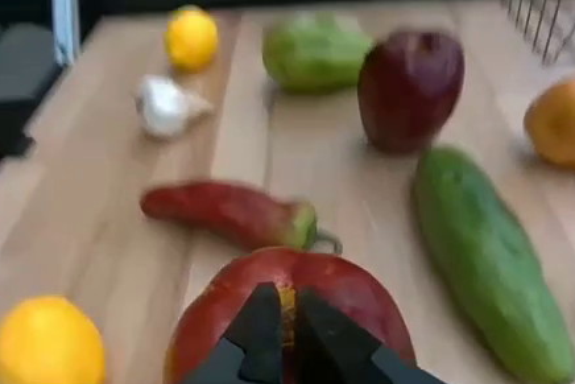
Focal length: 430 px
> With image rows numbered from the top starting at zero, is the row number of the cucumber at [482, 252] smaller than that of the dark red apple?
No
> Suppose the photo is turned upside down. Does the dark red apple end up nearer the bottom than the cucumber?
Yes
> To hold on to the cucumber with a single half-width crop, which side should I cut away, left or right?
Left
